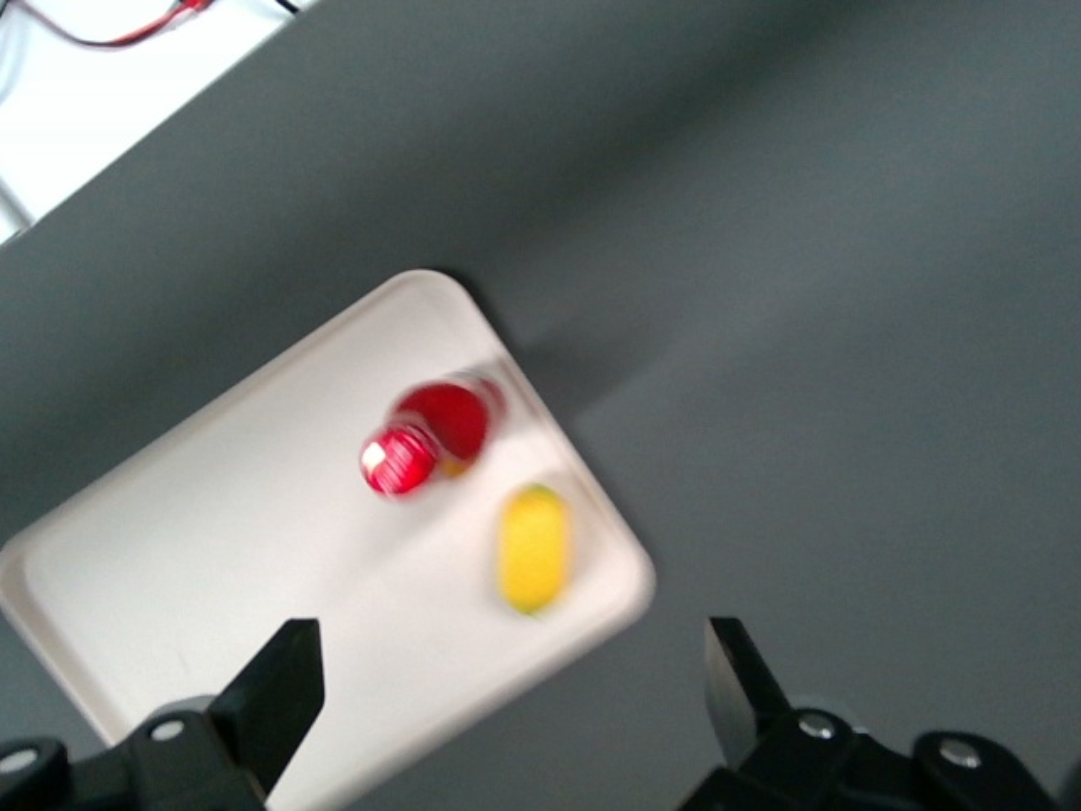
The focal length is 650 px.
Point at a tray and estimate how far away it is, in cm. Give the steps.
Pixel: (203, 592)
Edge pixels: (100, 732), (553, 421)
Size in the image = √((553 − 100)² + (732 − 421)²) = 549 px
Actual size ≈ 37.9 cm
Depth = focal length × actual size ÷ size in the image = 650 × 37.9 ÷ 549 = 44.9 cm
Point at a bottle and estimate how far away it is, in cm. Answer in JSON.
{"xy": [424, 445], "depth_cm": 29.6}
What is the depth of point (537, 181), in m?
0.41
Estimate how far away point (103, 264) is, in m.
0.42
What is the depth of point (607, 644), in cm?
44.5
